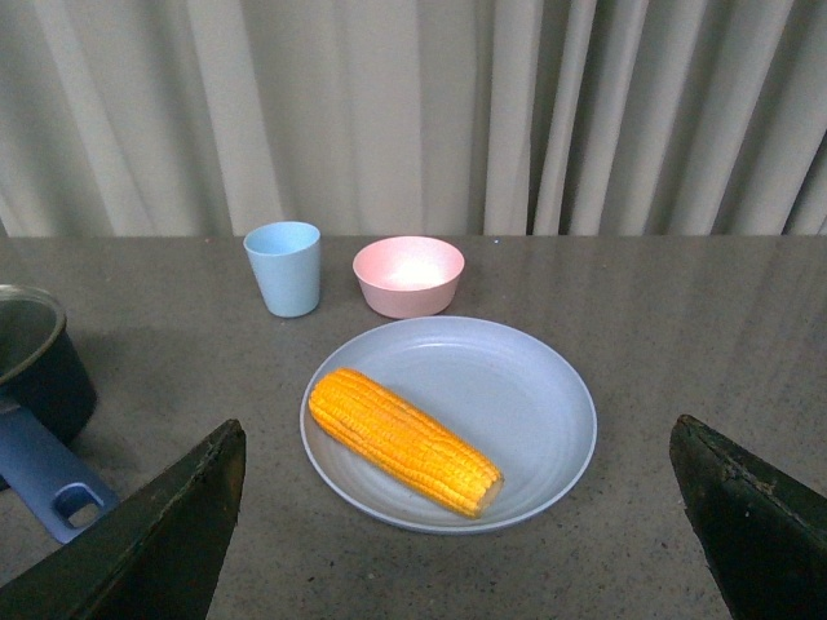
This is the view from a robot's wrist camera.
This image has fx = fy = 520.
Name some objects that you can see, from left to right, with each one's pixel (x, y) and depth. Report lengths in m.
- dark pot: [47, 394]; 0.384 m
- light gray curtain: [211, 118]; 0.638 m
- light blue cup: [284, 256]; 0.505 m
- yellow corn cob: [357, 411]; 0.377 m
- pink bowl: [398, 277]; 0.612 m
- white plate: [500, 388]; 0.453 m

